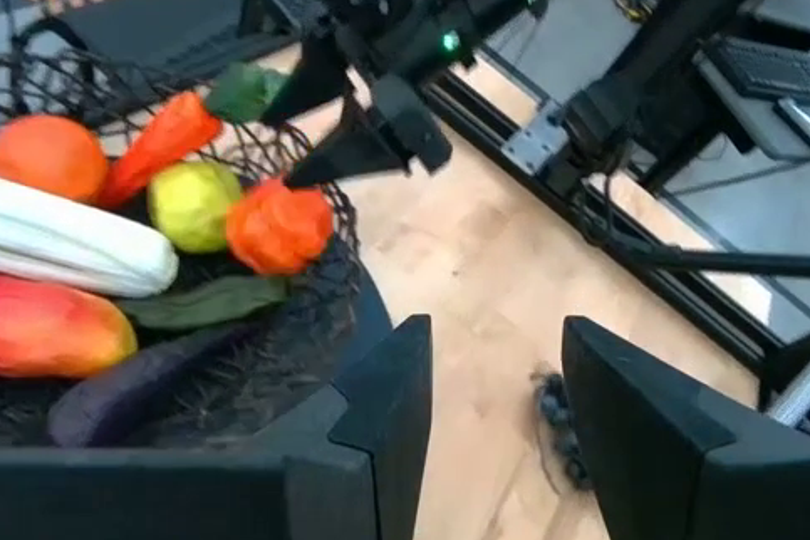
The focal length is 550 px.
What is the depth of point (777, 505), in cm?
4.6
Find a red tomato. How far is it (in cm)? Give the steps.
Position in the image: (280, 225)
Opposite edges: (227, 216), (327, 241)
Size in pixels = sqrt((327 - 227)**2 + (241 - 216)**2) = 103 px
Real size ~ 7.2 cm
Distance = focal length * real size / size in pixels = 550 * 7.2 / 103 = 38.4 cm
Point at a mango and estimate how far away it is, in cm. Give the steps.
Position in the image: (14, 322)
Opposite edges: (15, 376), (28, 281)
Size in pixels = sqrt((28 - 15)**2 + (376 - 281)**2) = 96 px
Real size ~ 5.7 cm
Distance = focal length * real size / size in pixels = 550 * 5.7 / 96 = 32.7 cm
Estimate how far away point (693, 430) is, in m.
0.062
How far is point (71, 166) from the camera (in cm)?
36.7
